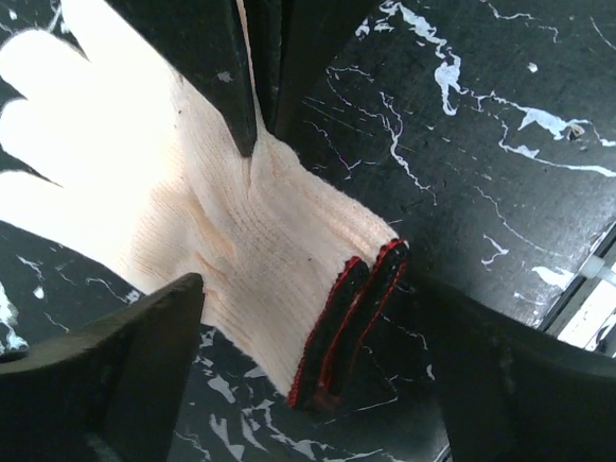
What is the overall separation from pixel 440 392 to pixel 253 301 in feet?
0.231

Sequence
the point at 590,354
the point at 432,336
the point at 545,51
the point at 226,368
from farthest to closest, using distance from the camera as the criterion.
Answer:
1. the point at 226,368
2. the point at 545,51
3. the point at 432,336
4. the point at 590,354

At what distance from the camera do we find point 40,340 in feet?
0.703

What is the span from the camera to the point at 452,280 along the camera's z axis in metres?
0.159

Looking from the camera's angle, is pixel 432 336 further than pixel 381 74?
No

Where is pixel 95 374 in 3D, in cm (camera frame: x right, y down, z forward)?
(-3.8, 2.6, 7.4)

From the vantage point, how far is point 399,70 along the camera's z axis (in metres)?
0.165

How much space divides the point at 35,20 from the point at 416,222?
21.9 cm

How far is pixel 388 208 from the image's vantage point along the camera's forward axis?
16.6cm

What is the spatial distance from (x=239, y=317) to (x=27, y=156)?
0.140m

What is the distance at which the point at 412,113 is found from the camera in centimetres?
16.3

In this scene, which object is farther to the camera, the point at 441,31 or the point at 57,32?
the point at 57,32

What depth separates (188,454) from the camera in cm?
19.1

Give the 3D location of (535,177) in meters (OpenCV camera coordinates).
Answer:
(0.084, -0.020, 0.151)

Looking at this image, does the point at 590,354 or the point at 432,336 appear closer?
the point at 590,354

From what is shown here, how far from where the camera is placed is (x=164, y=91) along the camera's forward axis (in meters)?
0.178

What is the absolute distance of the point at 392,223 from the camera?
6.52 inches

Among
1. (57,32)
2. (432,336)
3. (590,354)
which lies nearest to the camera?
(590,354)

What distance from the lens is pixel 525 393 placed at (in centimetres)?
7.0

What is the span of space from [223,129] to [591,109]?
0.133 meters

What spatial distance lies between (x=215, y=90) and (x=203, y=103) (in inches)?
2.47

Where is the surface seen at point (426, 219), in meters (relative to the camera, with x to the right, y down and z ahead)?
(0.046, -0.005, 0.162)
